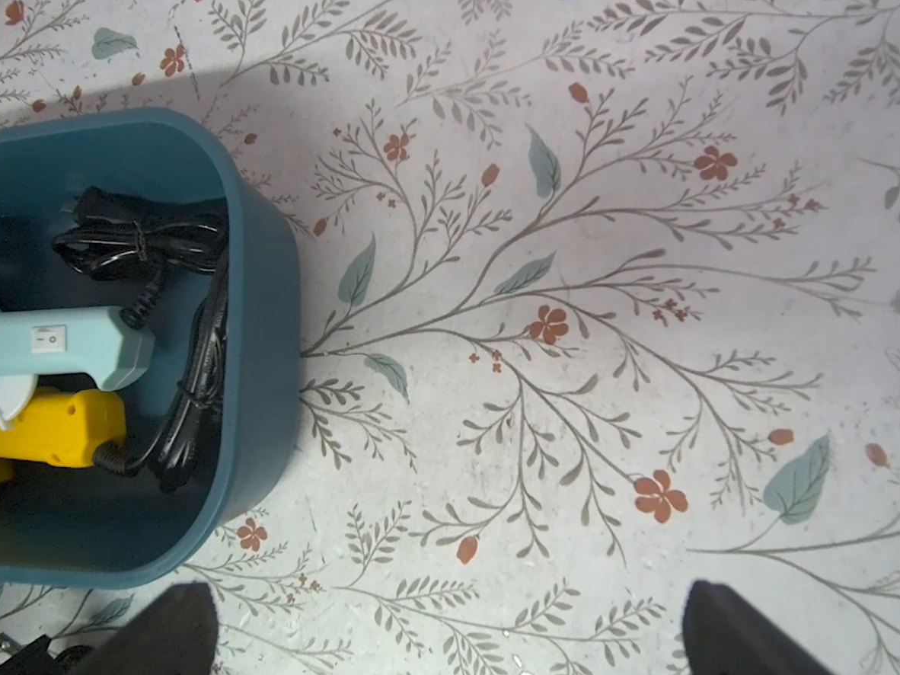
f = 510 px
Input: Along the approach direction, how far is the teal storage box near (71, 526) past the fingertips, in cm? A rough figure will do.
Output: Roughly 10 centimeters
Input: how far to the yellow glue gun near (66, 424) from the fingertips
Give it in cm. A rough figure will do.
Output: Roughly 22 centimeters
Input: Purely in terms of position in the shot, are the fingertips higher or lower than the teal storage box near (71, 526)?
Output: Lower
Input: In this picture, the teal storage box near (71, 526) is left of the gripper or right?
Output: Left
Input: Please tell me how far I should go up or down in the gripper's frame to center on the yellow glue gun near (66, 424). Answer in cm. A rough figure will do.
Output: Down: 5 centimeters
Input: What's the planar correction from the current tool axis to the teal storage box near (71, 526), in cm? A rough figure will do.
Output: Left: 17 centimeters / down: 9 centimeters
